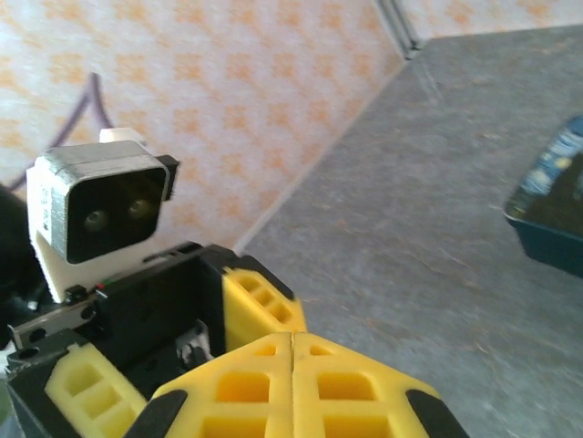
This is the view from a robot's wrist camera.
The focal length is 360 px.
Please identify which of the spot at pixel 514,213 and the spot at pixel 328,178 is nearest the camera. spot at pixel 514,213
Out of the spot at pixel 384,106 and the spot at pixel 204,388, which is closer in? spot at pixel 204,388
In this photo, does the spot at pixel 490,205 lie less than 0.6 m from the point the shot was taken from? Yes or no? yes
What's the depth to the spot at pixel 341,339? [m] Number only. 0.439
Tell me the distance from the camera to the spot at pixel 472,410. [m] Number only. 0.313
